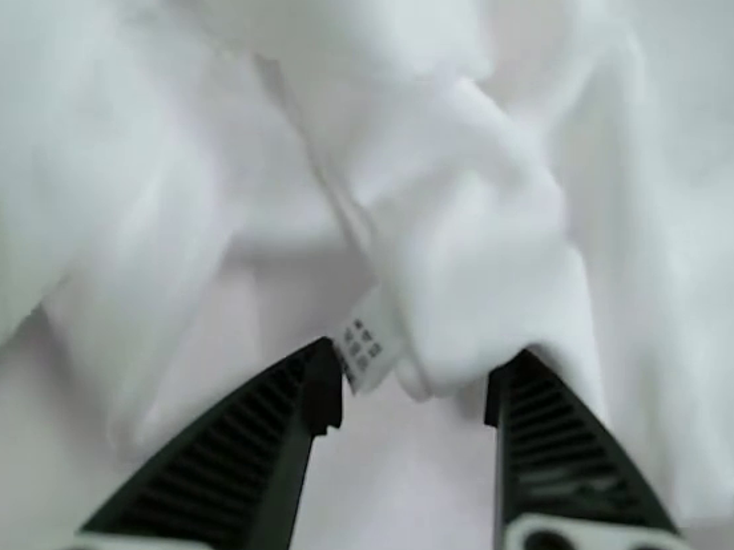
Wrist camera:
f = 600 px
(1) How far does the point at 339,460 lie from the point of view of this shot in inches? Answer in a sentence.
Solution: I'd say 5.9in.
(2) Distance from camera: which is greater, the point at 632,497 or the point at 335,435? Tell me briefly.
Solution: Farther: the point at 335,435
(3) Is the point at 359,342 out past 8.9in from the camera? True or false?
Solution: False.
